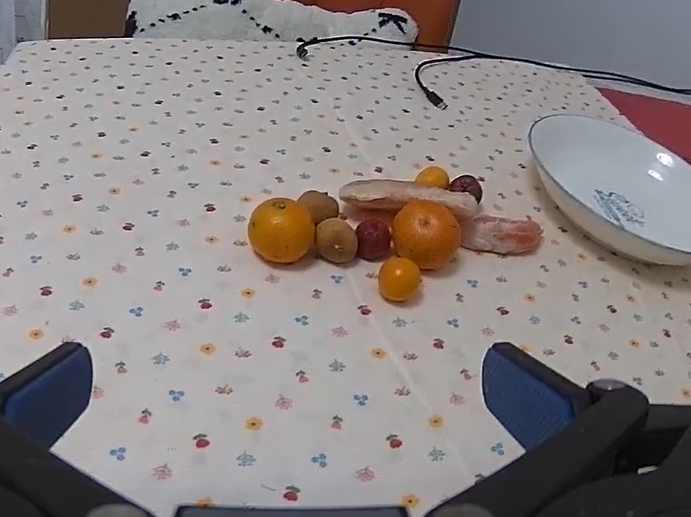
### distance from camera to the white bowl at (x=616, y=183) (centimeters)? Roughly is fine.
Around 49 centimeters

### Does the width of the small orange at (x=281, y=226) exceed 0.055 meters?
No

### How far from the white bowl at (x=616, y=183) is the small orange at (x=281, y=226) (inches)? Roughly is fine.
Around 14 inches

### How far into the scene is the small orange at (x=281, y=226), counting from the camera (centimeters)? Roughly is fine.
Around 34 centimeters

